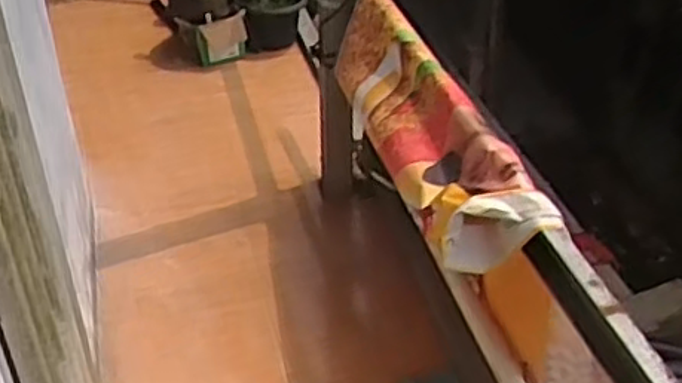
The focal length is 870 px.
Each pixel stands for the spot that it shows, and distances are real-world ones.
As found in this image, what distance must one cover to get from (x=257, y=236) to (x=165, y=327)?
35.6 centimetres

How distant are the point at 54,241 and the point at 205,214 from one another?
0.834 meters

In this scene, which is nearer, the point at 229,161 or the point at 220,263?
the point at 220,263

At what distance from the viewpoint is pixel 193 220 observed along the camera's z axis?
7.090 feet

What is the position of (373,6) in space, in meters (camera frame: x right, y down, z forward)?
(0.070, -0.399, 1.871)

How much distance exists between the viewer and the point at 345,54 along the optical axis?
6.396 feet

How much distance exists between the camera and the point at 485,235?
4.461ft

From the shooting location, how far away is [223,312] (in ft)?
6.477

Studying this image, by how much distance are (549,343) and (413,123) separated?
1.553ft

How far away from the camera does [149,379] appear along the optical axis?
1.759m

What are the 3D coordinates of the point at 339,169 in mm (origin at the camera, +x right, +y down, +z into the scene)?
(-4, -56, 2236)

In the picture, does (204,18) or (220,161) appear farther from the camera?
(204,18)

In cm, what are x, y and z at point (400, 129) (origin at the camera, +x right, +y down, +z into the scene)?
(10.9, -11.3, 159.6)

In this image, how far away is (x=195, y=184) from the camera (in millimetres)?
2389

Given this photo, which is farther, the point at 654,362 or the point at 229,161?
the point at 229,161

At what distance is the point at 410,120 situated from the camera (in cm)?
159.0

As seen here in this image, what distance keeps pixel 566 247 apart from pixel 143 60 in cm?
196.5

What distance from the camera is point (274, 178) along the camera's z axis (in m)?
2.507

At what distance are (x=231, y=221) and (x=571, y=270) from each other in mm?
1130

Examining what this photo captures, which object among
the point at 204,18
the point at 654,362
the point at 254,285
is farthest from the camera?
the point at 204,18

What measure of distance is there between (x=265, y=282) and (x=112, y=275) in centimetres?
40.5

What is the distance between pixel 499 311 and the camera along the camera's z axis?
67.08 inches

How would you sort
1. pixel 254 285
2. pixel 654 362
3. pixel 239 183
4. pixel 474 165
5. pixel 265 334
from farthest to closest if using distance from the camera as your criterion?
pixel 239 183
pixel 254 285
pixel 265 334
pixel 474 165
pixel 654 362
